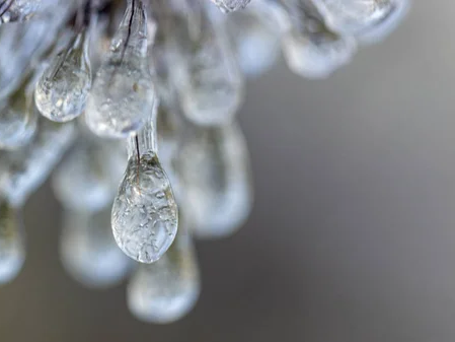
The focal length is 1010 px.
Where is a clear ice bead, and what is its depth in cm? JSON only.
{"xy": [144, 202], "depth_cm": 8.4}
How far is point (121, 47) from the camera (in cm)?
8.4
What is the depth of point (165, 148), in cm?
10.5
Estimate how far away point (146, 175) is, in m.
0.085
